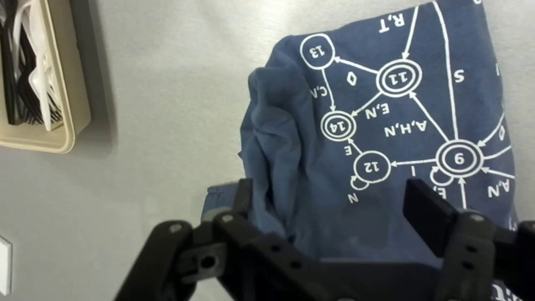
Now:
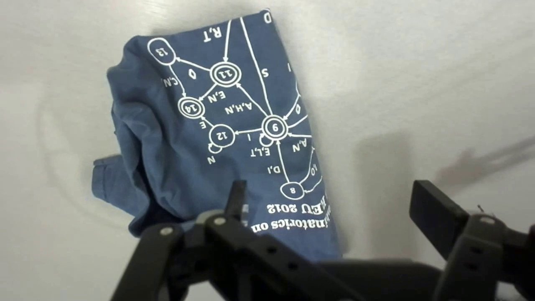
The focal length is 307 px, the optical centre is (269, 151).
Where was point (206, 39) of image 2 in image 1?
[383, 29]
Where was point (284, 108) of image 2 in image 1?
[481, 129]
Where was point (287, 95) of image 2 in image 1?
[490, 109]
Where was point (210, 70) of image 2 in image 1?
[378, 72]
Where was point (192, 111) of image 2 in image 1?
[338, 131]
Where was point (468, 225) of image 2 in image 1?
on the gripper
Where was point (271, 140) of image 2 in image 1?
[449, 177]
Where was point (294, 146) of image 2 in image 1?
[491, 188]
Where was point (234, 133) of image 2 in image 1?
[390, 164]
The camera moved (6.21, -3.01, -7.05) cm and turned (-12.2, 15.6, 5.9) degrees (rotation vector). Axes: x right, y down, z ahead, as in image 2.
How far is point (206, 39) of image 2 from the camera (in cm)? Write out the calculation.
In image 1: (383, 29)
Lens distortion: small
With the camera's turn undone = (383, 29) rotated by (12.2, -15.6, -5.9) degrees = (285, -53)
Shift in y = -53 - 39 = -92 px
Pixels from centre = -53 - 151 = -204 px
Depth = (focal length × move down - pixels from centre × move ahead) / shift = (307 × (-3.01) - (-204) × (-7.05)) / (-92) = (-924.07 - 1438.2) / (-92) = -2362.27 / (-92) = 25.7 cm
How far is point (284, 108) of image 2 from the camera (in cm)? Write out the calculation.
In image 1: (481, 129)
Lens distortion: small
With the camera's turn undone = (481, 129) rotated by (12.2, -15.6, -5.9) degrees = (375, 52)
Shift in x = 375 - 284 = 91 px
Pixels from centre = 375 - 269 = 106 px
Depth = (focal length × move right - pixels from centre × move ahead) / shift = (307 × 6.21 - 106 × (-7.05)) / 91 = (1906.47 - (-747.3)) / 91 = 2653.77 / 91 = 29.2 cm
